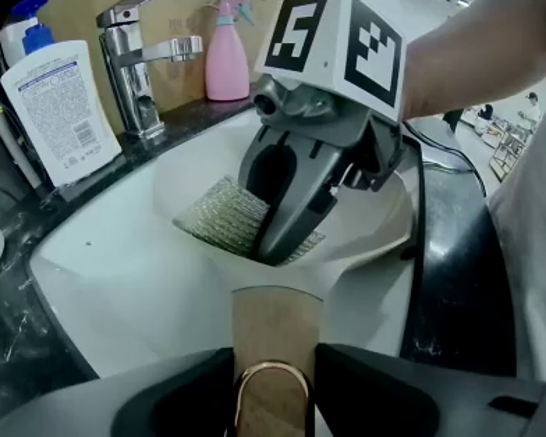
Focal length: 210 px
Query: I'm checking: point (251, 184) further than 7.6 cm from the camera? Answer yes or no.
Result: Yes
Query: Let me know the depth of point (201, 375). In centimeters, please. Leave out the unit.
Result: 5.8
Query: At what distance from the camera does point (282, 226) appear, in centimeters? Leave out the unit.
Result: 14.7
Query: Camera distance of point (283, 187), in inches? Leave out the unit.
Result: 6.0
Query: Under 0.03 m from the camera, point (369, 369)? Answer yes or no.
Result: No
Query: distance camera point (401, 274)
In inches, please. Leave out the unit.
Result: 7.3
